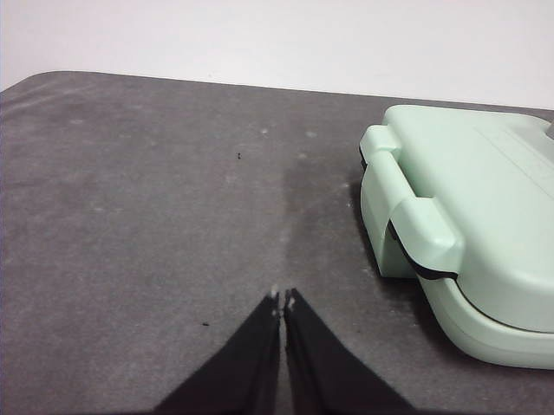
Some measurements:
Q: How far off is the surface at (307, 18) from whoever took this picture in centimetres? Just the number.
A: 63.7
Q: checking depth order, the surface at (5, 48) or the surface at (303, 123) nearer the camera?
A: surface at (303, 123)
Q: More than 20 cm between the camera and the surface at (192, 239)? Answer yes or no.
A: Yes
Q: Compute the depth of the surface at (226, 178) in camera coordinates. [centimetres] Just the number.
A: 41.6
